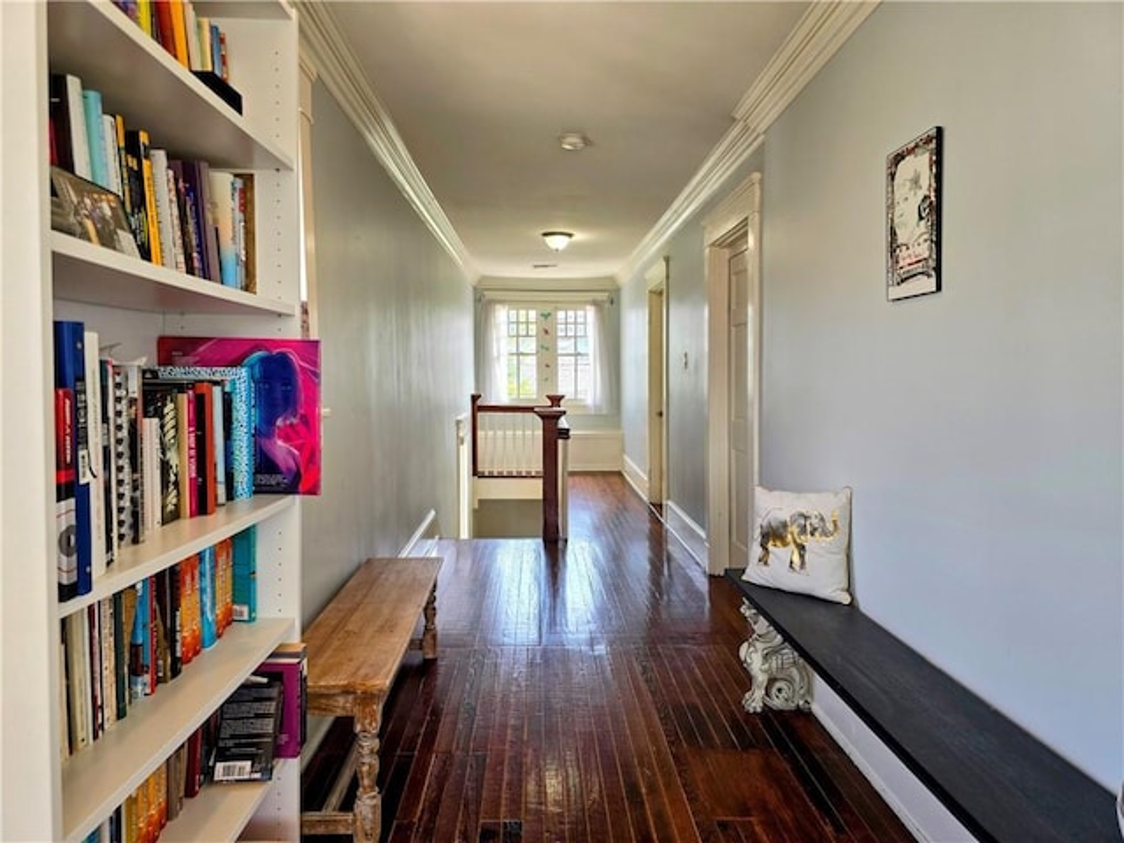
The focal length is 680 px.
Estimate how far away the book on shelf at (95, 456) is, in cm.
88.5
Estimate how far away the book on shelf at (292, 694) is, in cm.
141.6
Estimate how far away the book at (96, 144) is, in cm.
95.3
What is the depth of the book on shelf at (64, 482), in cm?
80.9
